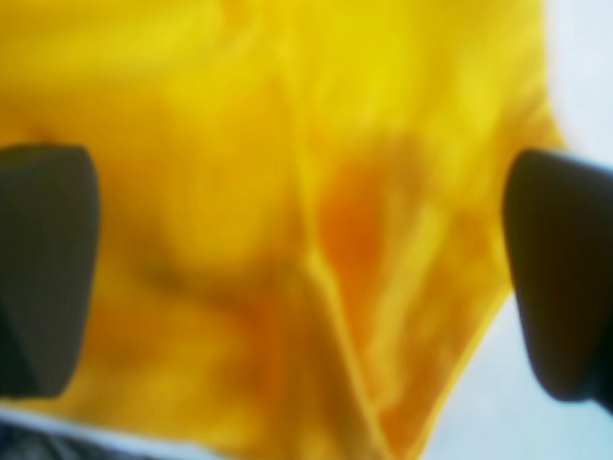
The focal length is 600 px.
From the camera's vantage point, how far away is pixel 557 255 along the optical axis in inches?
3.16

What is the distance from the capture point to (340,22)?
0.143 meters

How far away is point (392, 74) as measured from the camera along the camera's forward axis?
0.476ft

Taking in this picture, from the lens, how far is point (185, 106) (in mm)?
146

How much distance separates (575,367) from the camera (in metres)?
0.076

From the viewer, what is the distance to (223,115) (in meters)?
0.147

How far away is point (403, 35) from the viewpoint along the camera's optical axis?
0.472 ft

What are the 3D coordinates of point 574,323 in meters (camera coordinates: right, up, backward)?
(0.034, -0.012, -0.076)

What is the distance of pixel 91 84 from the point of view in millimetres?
145

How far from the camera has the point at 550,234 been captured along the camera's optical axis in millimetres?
82
